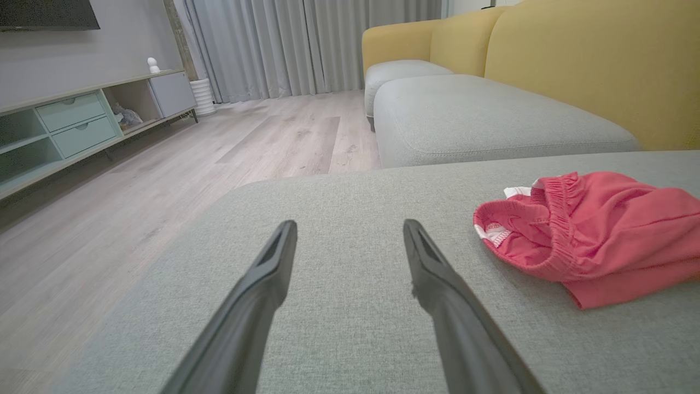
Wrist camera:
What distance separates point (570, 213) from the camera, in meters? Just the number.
0.226
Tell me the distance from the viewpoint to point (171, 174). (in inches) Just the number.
60.6
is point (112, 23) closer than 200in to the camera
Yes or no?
Yes
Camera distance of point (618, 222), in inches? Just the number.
7.5
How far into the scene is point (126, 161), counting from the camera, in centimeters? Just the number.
185.7
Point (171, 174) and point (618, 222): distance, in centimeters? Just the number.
184.6
